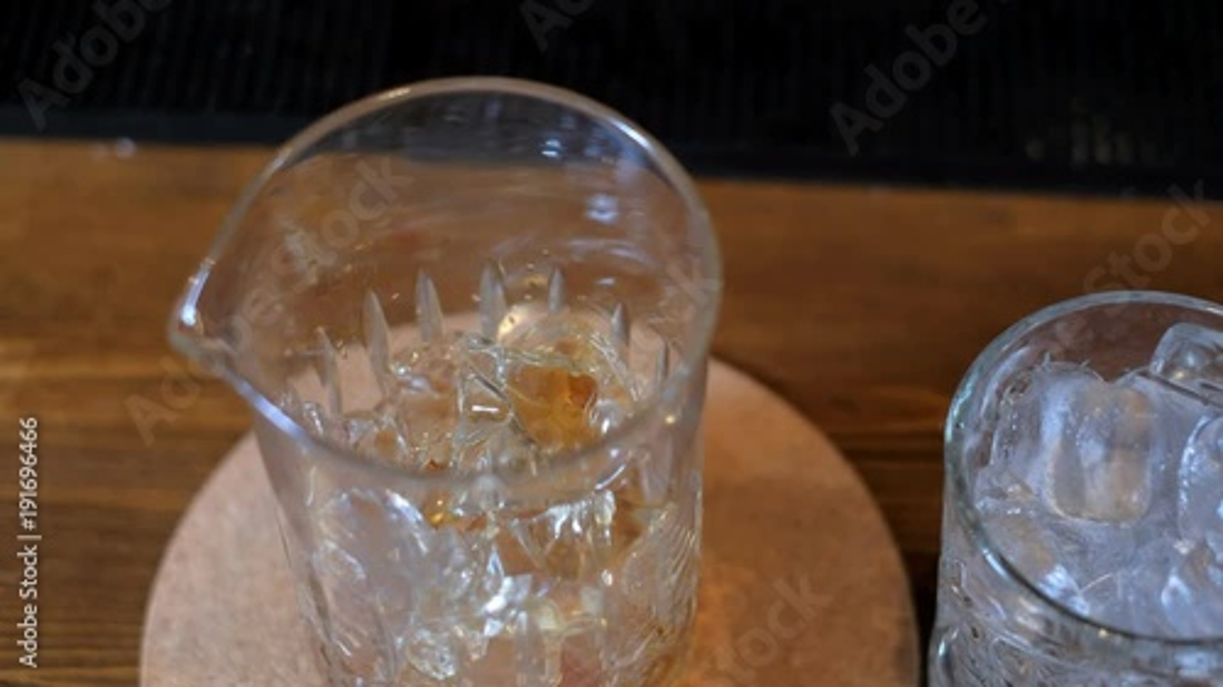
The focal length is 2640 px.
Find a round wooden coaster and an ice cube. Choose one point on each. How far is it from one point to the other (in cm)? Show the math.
Round wooden coaster: pixel (752, 568), depth ≈ 51.7 cm
Ice cube: pixel (1079, 443), depth ≈ 47.6 cm
Difference across the image ≈ 6.3 cm
Depth difference = 51.7 − 47.6 = 4.1 cm
Straight-line distance = √(difference across the image² + depth difference²) = √(6.3² + 4.1²) = 7.5 cm
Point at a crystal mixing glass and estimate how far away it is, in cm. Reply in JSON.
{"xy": [475, 382], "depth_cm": 50.4}
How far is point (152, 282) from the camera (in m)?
0.563
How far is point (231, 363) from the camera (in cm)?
47.1
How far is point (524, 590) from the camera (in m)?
0.475
